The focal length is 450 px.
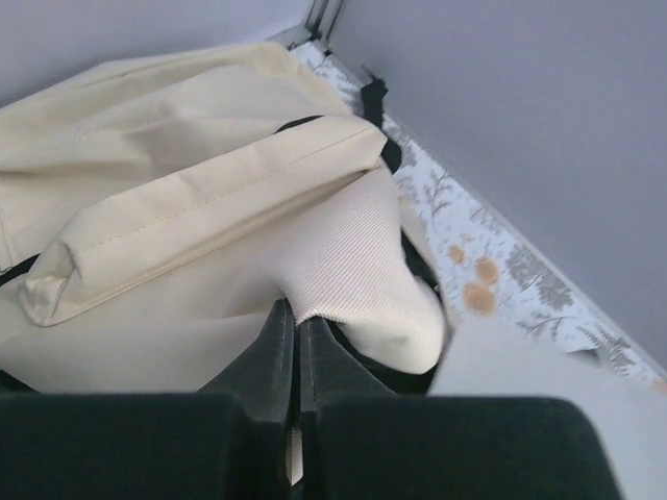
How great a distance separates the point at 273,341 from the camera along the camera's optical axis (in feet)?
0.34

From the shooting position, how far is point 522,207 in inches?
23.45

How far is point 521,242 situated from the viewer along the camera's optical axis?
54.6cm

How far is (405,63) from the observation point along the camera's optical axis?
58.9 centimetres

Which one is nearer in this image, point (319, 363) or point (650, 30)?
point (319, 363)

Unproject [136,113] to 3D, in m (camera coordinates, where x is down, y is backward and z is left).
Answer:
(-0.101, -0.320, 0.145)

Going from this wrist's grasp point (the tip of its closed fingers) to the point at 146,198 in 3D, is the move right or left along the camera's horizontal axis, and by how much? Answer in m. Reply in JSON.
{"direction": "left", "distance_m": 0.089}

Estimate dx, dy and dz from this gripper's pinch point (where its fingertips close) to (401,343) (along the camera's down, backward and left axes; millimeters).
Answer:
(12, -7, -34)

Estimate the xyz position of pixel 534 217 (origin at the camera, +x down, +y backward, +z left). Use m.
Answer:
(-0.042, -0.592, -0.258)

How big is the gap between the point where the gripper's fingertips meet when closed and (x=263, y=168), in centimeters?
11.7

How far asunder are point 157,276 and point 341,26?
518 mm

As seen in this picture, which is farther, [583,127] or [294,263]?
[583,127]

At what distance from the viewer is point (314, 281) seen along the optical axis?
139 millimetres

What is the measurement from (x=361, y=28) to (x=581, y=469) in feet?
2.13

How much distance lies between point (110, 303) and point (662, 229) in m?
0.56

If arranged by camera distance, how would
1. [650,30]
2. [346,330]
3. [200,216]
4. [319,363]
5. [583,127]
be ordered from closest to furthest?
[319,363] → [346,330] → [200,216] → [650,30] → [583,127]

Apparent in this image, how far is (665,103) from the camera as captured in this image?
447 mm

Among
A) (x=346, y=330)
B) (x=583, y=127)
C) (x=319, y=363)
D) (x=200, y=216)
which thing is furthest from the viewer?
(x=583, y=127)

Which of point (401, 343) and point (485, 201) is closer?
point (401, 343)

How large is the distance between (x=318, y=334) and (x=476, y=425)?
80 mm

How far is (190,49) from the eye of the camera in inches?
18.43

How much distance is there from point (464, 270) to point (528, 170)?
0.17m

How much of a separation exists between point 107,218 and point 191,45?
31.4 cm

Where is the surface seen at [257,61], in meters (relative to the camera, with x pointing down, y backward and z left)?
(-0.173, -0.409, 0.070)

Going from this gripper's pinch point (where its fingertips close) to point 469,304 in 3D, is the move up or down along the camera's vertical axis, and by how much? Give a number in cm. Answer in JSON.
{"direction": "down", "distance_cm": 3.6}

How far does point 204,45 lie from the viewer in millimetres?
485

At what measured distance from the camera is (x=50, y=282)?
0.22 m
